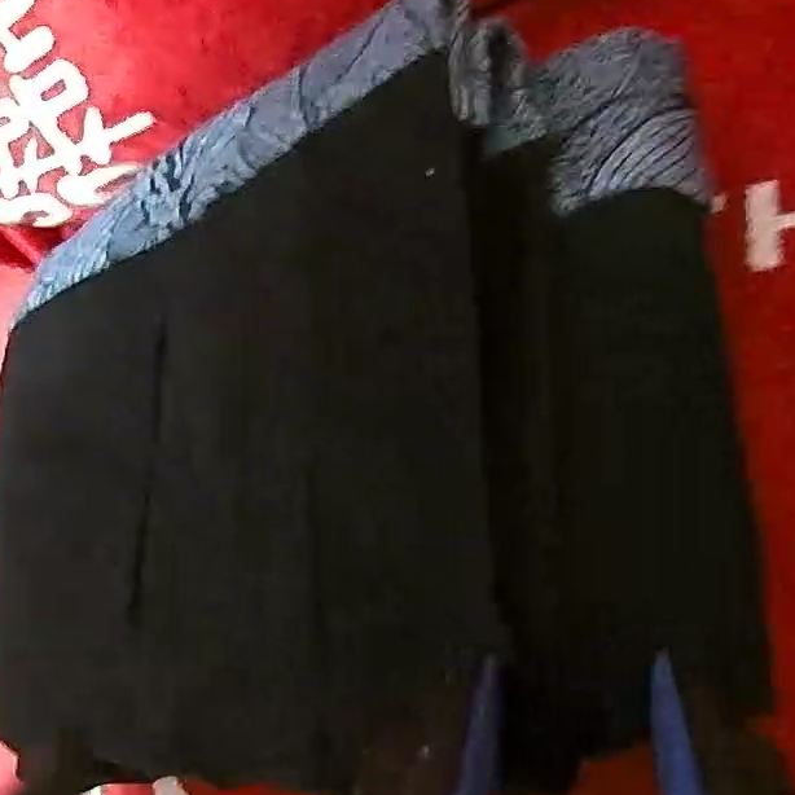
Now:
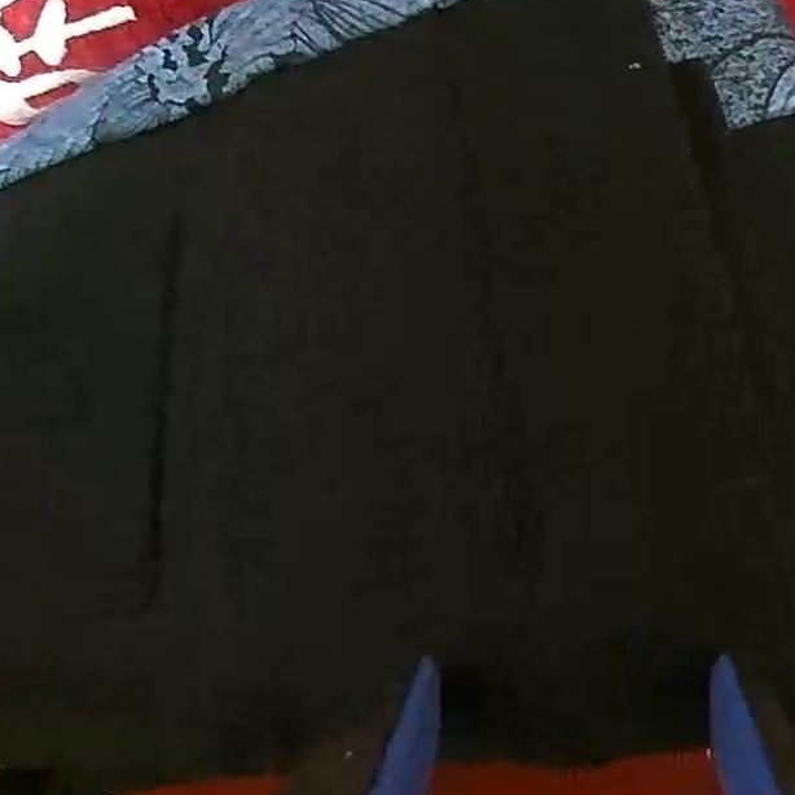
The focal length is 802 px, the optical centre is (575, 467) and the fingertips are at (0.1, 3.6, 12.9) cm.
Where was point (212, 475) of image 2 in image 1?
[172, 547]
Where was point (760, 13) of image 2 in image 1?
[618, 72]
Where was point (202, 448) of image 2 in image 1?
[167, 525]
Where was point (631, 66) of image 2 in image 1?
[428, 173]
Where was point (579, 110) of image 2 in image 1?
[392, 231]
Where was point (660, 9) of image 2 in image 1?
[519, 87]
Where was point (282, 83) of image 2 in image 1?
[219, 211]
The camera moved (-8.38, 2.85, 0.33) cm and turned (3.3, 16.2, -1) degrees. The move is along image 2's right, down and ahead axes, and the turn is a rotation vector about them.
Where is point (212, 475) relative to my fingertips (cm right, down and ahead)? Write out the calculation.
Same point in image 1: (172, 547)
Lens distortion: too large to triangulate
Depth ≈ 14.7 cm
Right of the camera ≈ -7.2 cm
Down from the camera ≈ 0.2 cm
Offset = (right, down, depth) − fingertips = (-7.2, 0.2, 14.7) − (0.1, 3.6, 12.9) = (-7.3, -3.4, 1.8) cm
Would the fingertips close on that exact spot? no
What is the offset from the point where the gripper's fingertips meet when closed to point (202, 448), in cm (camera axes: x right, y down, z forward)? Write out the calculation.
Same point in image 1: (167, 525)
Lens distortion: too large to triangulate
Depth ≈ 14.9 cm
Right of the camera ≈ -7.5 cm
Down from the camera ≈ -0.4 cm
Offset = (right, down, depth) − fingertips = (-7.5, -0.4, 14.9) − (0.1, 3.6, 12.9) = (-7.6, -4.0, 2.0) cm
Would the fingertips close on that exact spot? no
